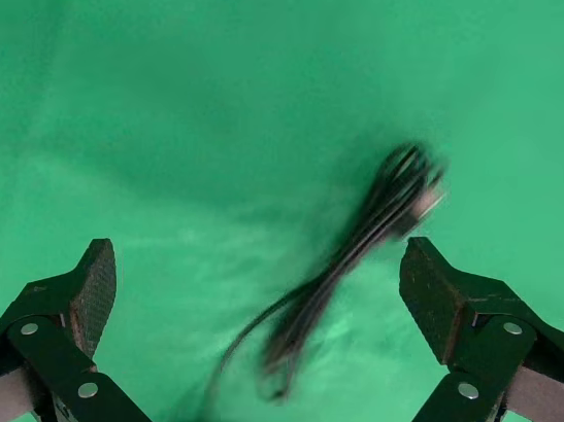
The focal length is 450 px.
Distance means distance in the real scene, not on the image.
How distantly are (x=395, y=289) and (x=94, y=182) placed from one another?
176 mm

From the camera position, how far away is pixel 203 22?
22.3cm

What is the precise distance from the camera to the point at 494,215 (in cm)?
28.1

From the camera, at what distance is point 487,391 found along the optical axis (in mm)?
83

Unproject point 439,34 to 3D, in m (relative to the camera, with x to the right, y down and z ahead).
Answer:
(0.085, -0.096, 0.259)

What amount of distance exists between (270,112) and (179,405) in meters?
0.165

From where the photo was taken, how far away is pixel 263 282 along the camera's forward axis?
243mm

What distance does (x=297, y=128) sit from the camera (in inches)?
9.51

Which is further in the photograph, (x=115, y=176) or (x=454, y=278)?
(x=115, y=176)

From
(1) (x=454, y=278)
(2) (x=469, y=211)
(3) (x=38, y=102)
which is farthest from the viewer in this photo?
(2) (x=469, y=211)

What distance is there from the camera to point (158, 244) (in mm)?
225

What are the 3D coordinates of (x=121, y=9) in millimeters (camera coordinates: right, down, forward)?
(-77, -97, 211)

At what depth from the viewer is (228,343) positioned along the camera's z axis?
24.1cm

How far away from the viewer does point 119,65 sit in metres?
0.213

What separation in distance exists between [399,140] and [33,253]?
0.202m

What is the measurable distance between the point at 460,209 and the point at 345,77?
10.2cm

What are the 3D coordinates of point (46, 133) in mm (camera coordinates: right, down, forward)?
(-113, -38, 206)

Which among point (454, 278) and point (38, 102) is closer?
point (454, 278)

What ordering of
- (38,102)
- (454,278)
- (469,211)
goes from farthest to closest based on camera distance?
(469,211), (38,102), (454,278)

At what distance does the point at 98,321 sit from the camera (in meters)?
0.119

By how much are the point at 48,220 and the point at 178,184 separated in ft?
0.218

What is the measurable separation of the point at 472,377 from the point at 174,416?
0.639ft
